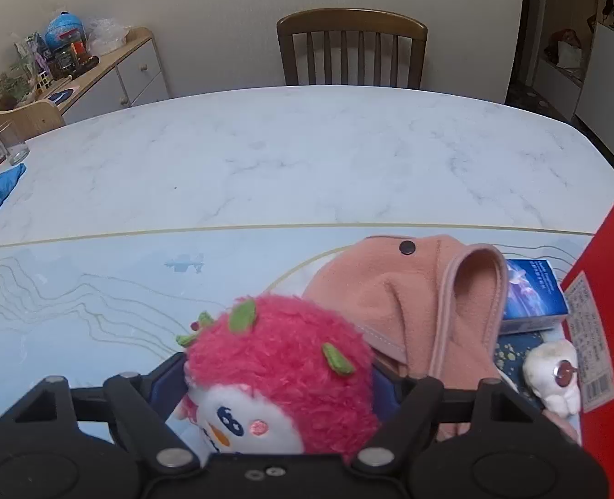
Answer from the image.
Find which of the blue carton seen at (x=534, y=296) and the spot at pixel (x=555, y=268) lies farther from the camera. the spot at pixel (x=555, y=268)
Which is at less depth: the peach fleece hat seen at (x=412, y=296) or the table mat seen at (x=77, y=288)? the peach fleece hat
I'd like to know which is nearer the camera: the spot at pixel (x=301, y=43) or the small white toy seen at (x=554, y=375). the small white toy seen at (x=554, y=375)
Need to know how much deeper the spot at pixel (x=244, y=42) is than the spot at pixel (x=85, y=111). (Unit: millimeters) approx. 334 mm
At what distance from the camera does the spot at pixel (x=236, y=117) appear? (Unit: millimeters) approx. 411 mm
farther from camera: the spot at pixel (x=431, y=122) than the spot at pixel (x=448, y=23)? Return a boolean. false
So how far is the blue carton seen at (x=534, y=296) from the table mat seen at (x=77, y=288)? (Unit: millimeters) approx. 359 mm
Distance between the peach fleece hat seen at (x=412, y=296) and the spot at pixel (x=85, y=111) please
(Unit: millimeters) approx. 740 mm
